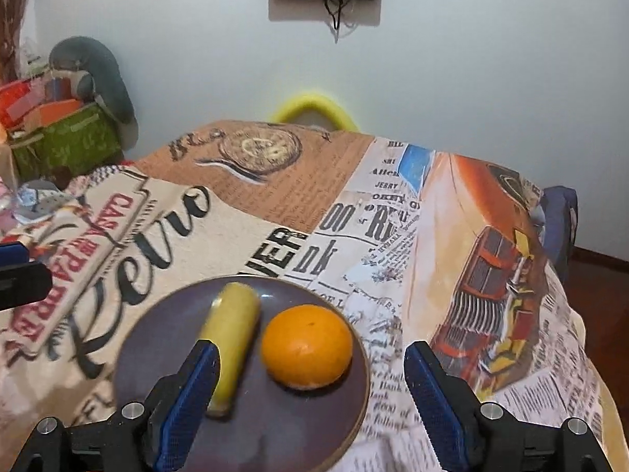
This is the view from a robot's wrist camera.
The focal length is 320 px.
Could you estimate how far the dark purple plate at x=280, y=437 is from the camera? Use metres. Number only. 0.193
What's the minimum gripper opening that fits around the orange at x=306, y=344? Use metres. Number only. 0.063
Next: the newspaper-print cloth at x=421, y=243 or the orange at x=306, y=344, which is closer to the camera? orange
